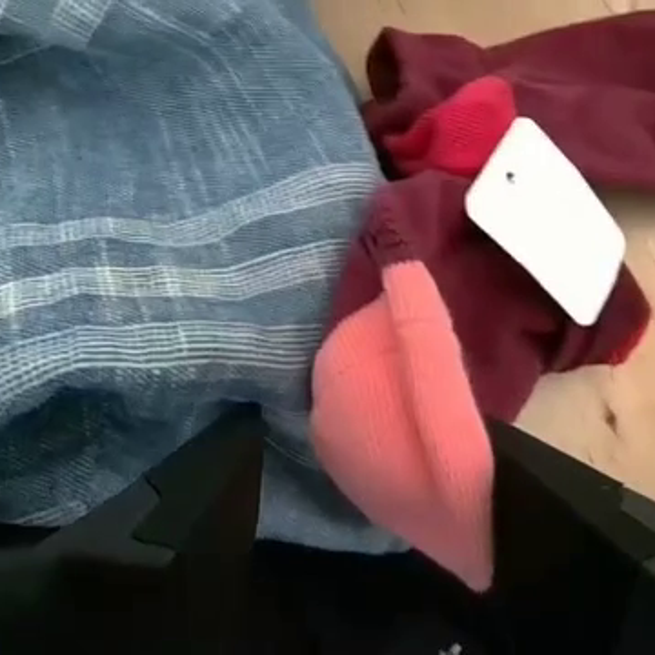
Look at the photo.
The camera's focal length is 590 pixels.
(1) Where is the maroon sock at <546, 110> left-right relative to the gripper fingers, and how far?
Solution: Right by 59 mm
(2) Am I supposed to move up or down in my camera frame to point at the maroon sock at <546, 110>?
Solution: Up
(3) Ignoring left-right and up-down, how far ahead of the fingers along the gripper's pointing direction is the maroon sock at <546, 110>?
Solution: 89 mm
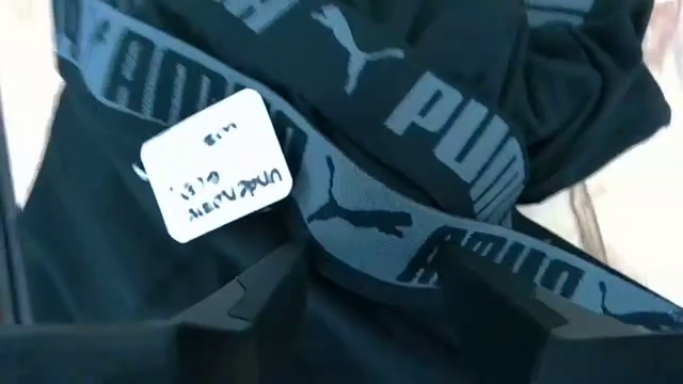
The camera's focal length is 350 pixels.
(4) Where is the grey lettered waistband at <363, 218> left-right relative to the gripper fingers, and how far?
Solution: Left by 4 mm
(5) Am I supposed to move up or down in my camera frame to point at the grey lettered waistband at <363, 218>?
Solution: Up
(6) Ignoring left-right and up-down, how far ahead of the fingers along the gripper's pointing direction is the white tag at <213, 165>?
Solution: 10 mm
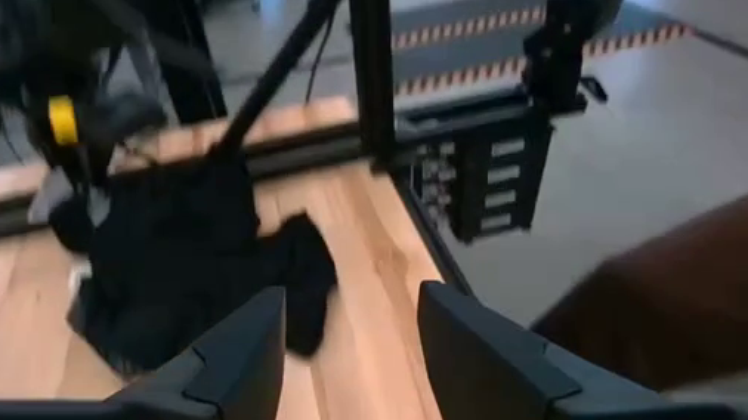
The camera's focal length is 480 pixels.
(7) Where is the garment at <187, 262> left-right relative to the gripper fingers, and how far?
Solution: Left by 129 mm
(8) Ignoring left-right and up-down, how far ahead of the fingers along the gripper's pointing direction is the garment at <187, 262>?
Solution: 306 mm
